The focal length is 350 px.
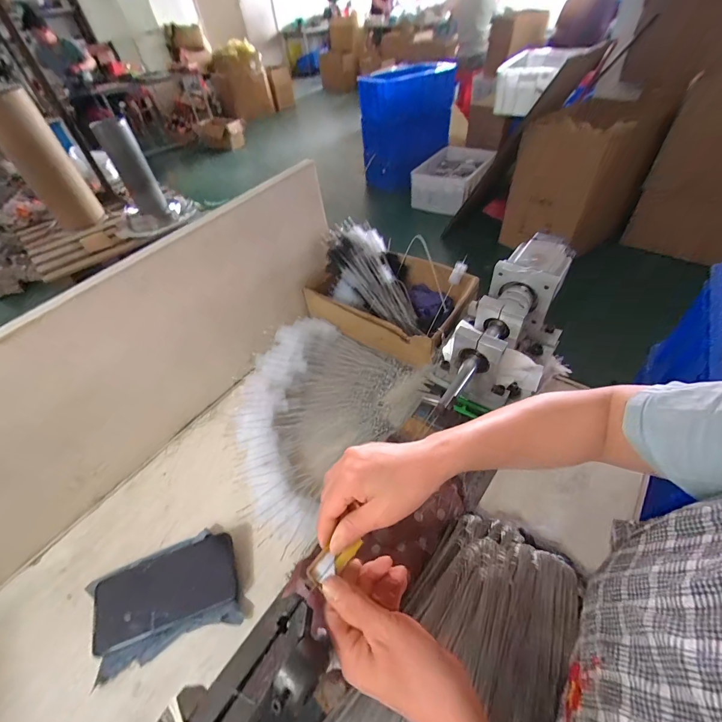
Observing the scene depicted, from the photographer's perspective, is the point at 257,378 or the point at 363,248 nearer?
the point at 257,378

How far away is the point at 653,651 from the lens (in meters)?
0.201

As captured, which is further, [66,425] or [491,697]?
[66,425]

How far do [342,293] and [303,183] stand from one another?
0.208 meters

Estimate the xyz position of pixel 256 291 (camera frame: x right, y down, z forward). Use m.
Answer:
(-0.182, -0.121, 0.600)

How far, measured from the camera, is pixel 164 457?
546 mm

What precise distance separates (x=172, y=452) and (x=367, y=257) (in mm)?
483

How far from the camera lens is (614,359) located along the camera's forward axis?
181.6cm

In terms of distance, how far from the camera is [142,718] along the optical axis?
1.160 ft

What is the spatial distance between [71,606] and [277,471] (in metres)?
0.287

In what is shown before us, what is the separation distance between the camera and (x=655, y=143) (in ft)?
6.447

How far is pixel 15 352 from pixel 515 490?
24.42 inches

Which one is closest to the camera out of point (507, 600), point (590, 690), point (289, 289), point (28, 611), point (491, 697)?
point (590, 690)

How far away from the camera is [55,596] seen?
16.94 inches

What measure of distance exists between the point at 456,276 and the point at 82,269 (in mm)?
2436

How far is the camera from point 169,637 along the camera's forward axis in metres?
0.392

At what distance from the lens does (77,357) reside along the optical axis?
43.2 cm

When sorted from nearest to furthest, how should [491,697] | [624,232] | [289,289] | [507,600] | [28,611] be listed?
[491,697] < [507,600] < [28,611] < [289,289] < [624,232]

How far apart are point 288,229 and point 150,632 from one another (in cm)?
58.7

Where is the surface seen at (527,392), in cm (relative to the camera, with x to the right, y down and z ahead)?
(22.9, 4.4, 47.7)

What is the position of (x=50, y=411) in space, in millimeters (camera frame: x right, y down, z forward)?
(-388, 63, 430)

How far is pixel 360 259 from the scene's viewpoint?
26.35 inches
